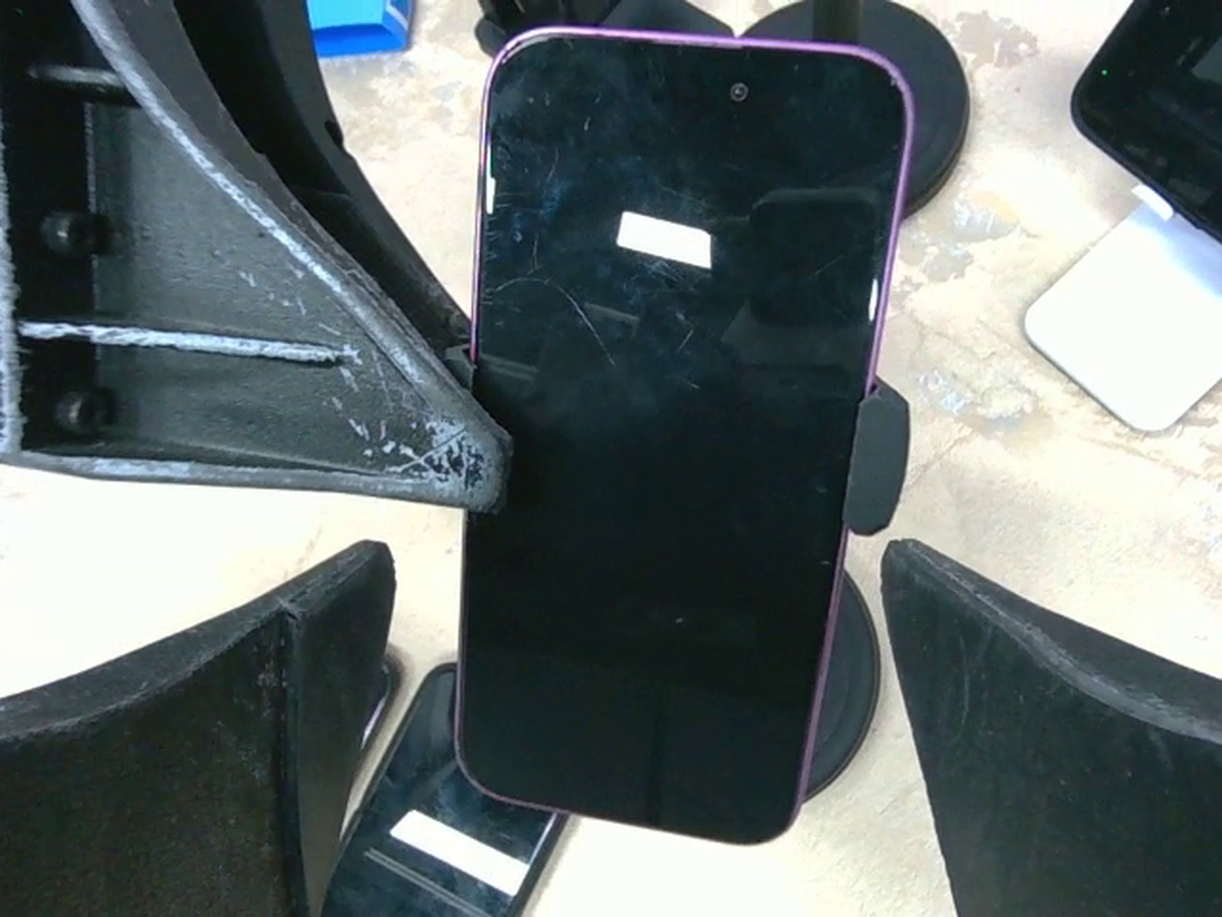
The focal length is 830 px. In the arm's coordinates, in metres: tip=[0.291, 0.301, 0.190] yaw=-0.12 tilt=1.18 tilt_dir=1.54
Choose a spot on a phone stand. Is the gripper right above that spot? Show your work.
Phone stand: at (1161, 310)
Spot straight below the gripper: (640, 559)
Offset right in the image ≈ 0.164 m
Offset up in the image ≈ 0.116 m
Image right, in the arm's axes = (cos(yaw), sin(yaw)) = (cos(-0.12), sin(-0.12)) = (0.993, -0.120)
Image up, in the arm's axes = (-sin(yaw), cos(yaw)) = (0.120, 0.993)
Move = offset right * image right + offset up * image up = 0.164 * (0.993, -0.120) + 0.116 * (0.120, 0.993) = (0.177, 0.096) m
New position = tip + move = (0.291, 0.301) + (0.177, 0.096) = (0.468, 0.397) m
Length of the move = sqrt(0.177^2 + 0.096^2) = 0.201 m
Lined up (within 0.02 m)? 0.201 >= 0.02, so no
